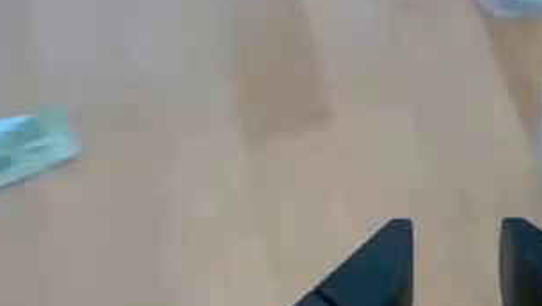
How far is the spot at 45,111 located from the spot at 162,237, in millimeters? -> around 93 millimeters
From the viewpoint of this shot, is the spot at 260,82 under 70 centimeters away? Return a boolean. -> true
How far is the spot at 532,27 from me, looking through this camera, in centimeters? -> around 30.1 centimeters
